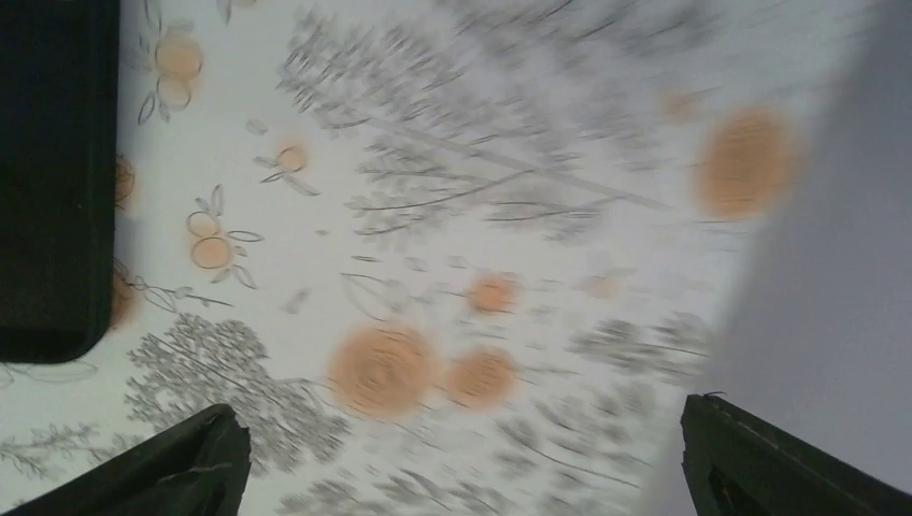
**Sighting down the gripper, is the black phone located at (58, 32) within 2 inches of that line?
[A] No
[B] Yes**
[A] No

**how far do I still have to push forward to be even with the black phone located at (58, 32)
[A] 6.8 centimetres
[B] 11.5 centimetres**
[A] 6.8 centimetres

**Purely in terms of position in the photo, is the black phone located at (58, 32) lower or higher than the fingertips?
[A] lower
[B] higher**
[B] higher

